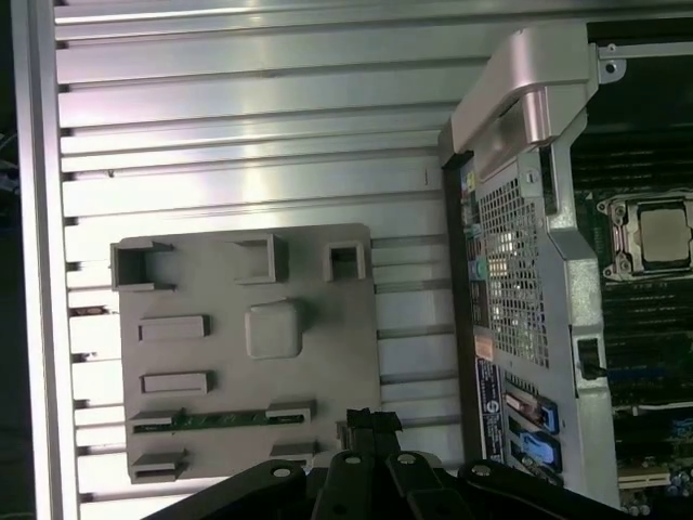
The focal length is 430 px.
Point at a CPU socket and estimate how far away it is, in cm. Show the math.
Pixel: (651, 222)
Endpoints: (644, 194), (648, 276)
Apparent size = √((648 - 644)² + (276 - 194)²) = 82 px
True size ≈ 7.0 cm
Distance = focal length · true size / apparent size = 430 · 7.0 / 82 = 36.7 cm
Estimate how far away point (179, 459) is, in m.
0.35
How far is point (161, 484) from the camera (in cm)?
36.6
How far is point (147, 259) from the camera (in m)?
0.37
